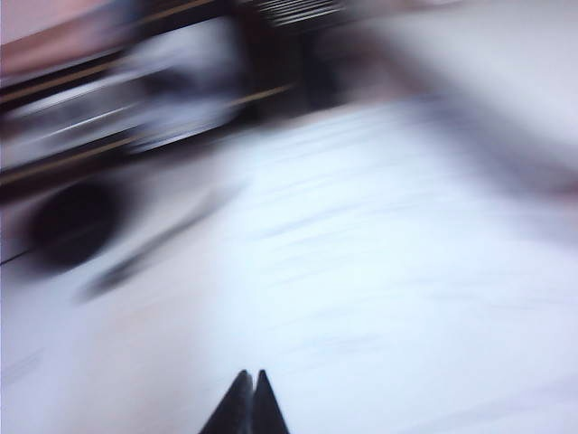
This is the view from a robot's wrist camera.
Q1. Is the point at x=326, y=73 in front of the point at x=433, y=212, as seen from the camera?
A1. No.

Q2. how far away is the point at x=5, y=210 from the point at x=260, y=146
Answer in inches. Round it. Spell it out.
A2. Ten inches.

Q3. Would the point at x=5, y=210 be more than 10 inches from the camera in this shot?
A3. Yes.

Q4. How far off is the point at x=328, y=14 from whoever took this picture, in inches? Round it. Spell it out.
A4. Fifteen inches.

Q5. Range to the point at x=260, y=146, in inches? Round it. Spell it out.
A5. Fifteen inches.

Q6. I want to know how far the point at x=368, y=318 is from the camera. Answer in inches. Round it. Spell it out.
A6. Nine inches.

